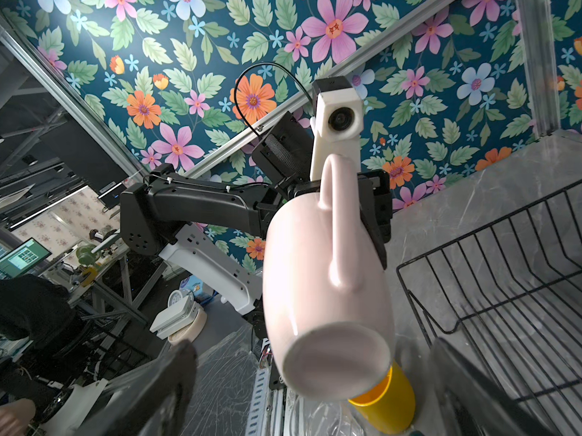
pixel (262, 81) depth from viewpoint (m): 0.617
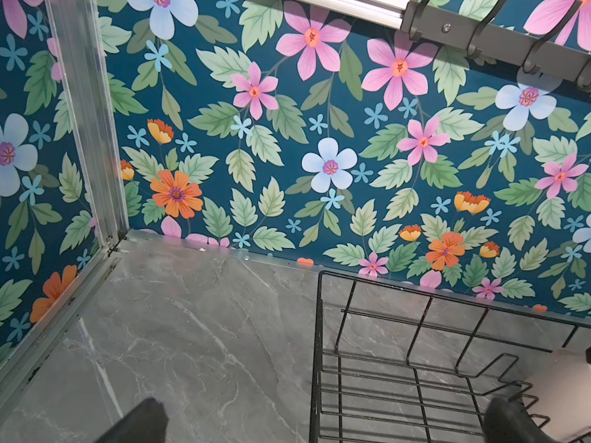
pixel (72, 316) depth from viewpoint (m): 0.462
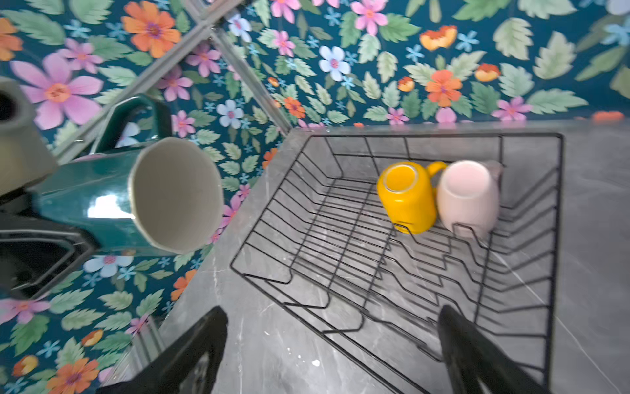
pixel (195, 155) depth from viewpoint (m): 0.182
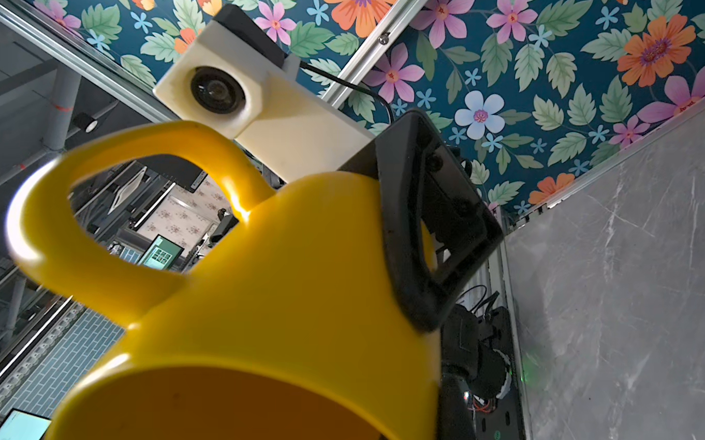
pixel (258, 40) depth from viewpoint (m): 0.159
